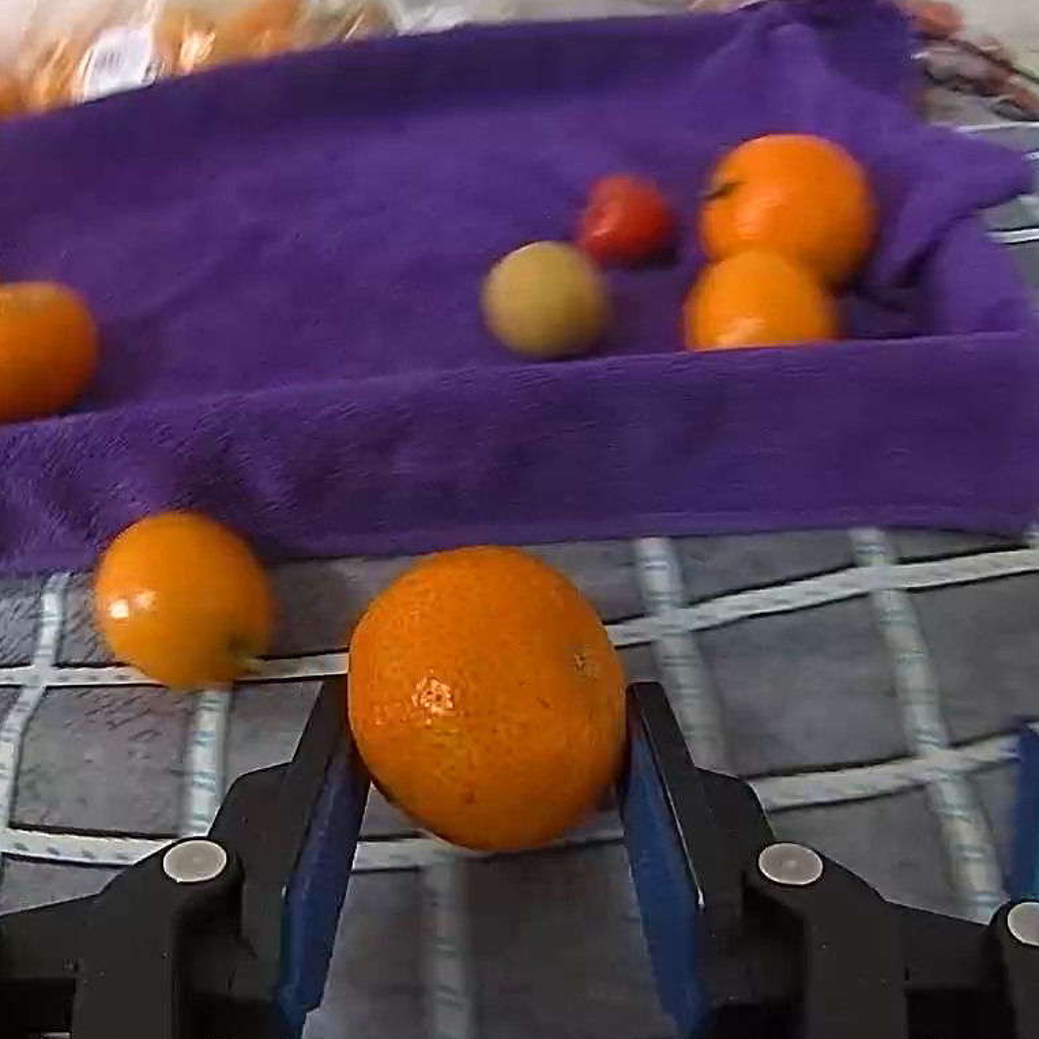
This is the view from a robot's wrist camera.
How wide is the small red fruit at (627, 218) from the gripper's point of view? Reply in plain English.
Side to side, the width of the small red fruit at (627, 218) is about 2.4 cm.
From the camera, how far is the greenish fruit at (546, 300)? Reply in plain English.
From the lens, the greenish fruit at (546, 300) is about 17.9 cm away.
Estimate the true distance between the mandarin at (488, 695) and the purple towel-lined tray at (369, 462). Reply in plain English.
The mandarin at (488, 695) and the purple towel-lined tray at (369, 462) sit about 6.4 cm from each other.
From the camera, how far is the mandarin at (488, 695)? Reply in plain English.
The camera is separated from the mandarin at (488, 695) by 9.5 cm.
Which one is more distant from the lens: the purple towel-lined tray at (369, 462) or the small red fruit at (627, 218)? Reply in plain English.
Of the purple towel-lined tray at (369, 462) and the small red fruit at (627, 218), the one sitting further away is the small red fruit.
